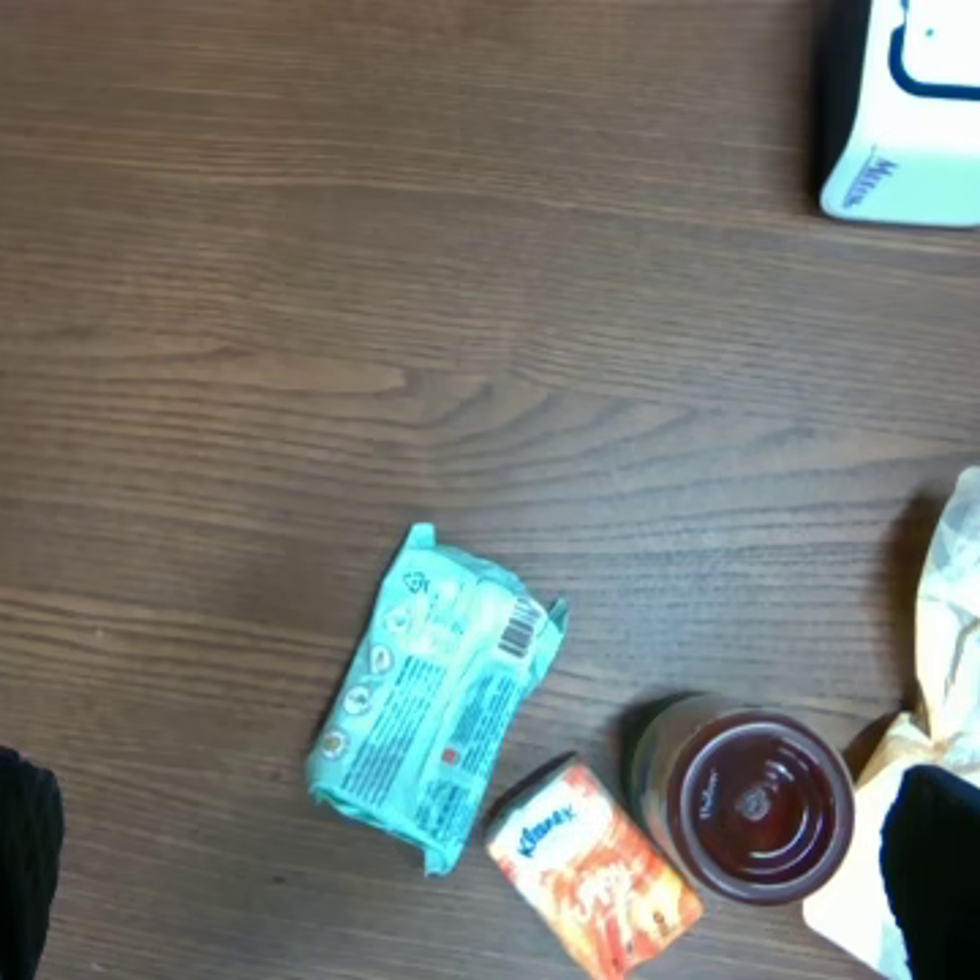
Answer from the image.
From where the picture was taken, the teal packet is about 0.366 meters away.
